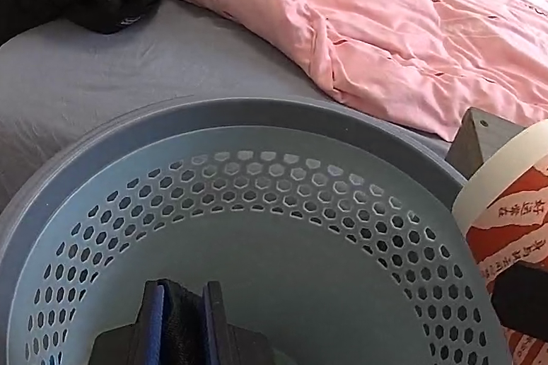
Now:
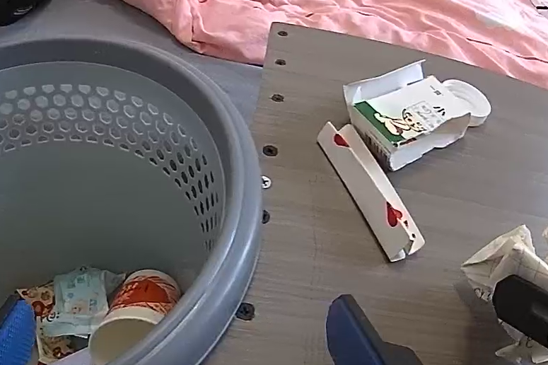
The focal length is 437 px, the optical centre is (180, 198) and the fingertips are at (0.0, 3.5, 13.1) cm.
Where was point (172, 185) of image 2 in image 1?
[374, 265]
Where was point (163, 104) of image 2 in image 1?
[392, 186]
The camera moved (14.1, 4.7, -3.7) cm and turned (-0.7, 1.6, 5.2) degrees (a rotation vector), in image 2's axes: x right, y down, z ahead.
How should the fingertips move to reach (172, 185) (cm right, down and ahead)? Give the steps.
Same point in image 1: (374, 265)
Lens distortion: too large to triangulate
Estimated depth ≈ 30.9 cm
Right of the camera = (x - centre x) * depth / focal length = (172 - 180) * 30.9 / 437 = -0.6 cm
Down from the camera = (y - centre y) * depth / focal length = (185 - 198) * 30.9 / 437 = -0.9 cm
Offset = (right, down, depth) - fingertips = (-0.6, -0.9, 30.9) - (0.0, 3.5, 13.1) = (-0.6, -4.4, 17.8) cm
Between the fingers? no
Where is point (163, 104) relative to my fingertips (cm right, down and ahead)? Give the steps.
Same point in image 1: (392, 186)
Lens distortion: too large to triangulate
Estimated depth ≈ 27.2 cm
Right of the camera ≈ -1.1 cm
Down from the camera ≈ -6.0 cm
Offset = (right, down, depth) - fingertips = (-1.1, -6.0, 27.2) - (0.0, 3.5, 13.1) = (-1.1, -9.5, 14.1) cm
Between the fingers? no
